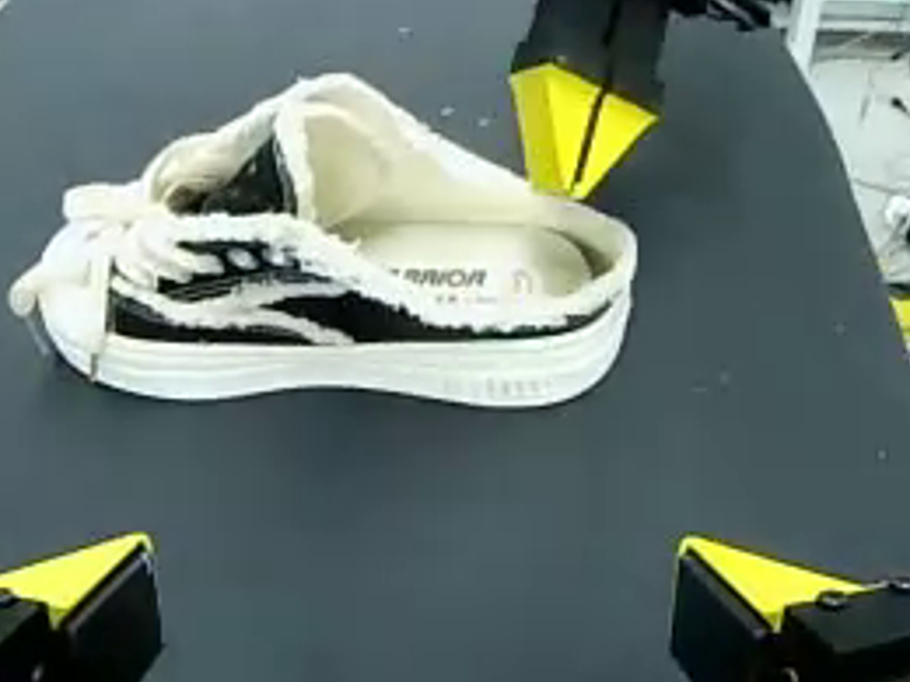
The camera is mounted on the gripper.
**need width of the shoe**
12.3 cm

**Determine whether the shoe or the insole is closer to the camera.**
the shoe

**Could you tell me how far apart the shoe @ 309,246 and the insole @ 495,264 really are?**
10.3 cm

